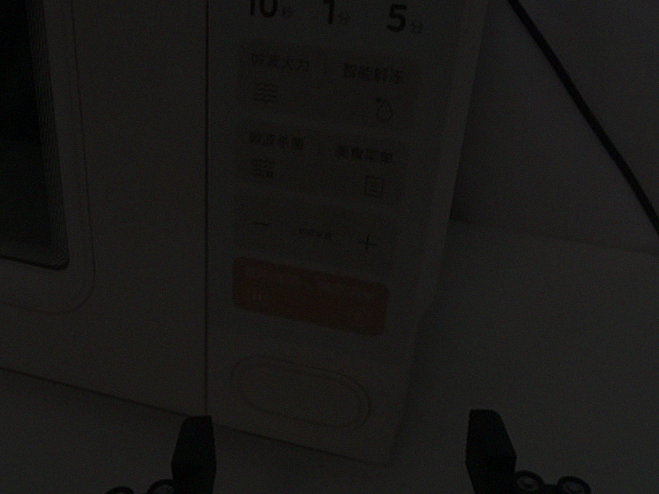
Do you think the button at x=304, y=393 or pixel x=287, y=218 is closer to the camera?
pixel x=287, y=218
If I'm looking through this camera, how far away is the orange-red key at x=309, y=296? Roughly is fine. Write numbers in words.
twenty-three centimetres
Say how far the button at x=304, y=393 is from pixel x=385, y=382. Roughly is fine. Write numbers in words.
three centimetres
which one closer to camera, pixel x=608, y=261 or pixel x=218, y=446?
pixel x=218, y=446
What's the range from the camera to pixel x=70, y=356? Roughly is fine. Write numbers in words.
twenty-eight centimetres
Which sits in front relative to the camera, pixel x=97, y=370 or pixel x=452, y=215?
pixel x=97, y=370
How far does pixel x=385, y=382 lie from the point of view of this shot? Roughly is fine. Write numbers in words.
twenty-four centimetres
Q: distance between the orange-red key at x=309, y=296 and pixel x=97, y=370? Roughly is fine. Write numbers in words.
eleven centimetres
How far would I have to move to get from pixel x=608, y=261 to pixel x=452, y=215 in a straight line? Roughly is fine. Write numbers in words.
twelve centimetres
